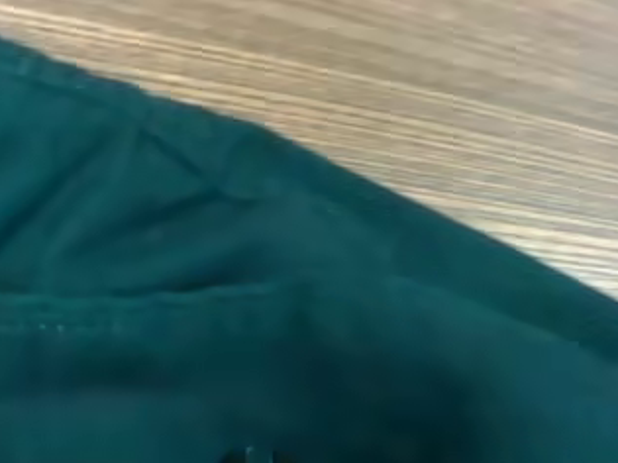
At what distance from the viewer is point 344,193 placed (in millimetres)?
174

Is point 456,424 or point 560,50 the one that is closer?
point 456,424

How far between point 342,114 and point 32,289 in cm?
10.2

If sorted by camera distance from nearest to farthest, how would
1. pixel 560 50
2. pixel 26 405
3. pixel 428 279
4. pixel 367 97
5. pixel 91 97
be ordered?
pixel 26 405
pixel 91 97
pixel 428 279
pixel 367 97
pixel 560 50

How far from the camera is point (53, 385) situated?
126mm

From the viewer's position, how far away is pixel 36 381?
0.125 metres

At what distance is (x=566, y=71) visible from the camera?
0.245 m

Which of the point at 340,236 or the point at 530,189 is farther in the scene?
the point at 530,189

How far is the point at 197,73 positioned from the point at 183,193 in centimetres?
4.1

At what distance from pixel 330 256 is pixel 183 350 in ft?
0.147

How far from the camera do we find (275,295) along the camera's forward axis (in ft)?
0.504

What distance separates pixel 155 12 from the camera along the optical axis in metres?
0.178

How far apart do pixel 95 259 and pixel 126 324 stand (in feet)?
0.054

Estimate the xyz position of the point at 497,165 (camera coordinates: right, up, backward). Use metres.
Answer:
(0.060, 0.021, -0.210)

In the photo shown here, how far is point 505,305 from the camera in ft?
0.600

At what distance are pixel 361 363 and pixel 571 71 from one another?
15.4 centimetres

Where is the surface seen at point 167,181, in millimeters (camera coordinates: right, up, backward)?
(-34, 12, -153)

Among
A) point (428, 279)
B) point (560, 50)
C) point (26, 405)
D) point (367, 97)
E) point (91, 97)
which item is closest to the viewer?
point (26, 405)

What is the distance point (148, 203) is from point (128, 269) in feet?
0.056

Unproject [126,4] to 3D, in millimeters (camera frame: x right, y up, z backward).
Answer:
(-51, 63, -175)

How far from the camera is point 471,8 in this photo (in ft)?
0.776

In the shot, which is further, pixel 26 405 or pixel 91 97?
pixel 91 97

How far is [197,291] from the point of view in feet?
0.483
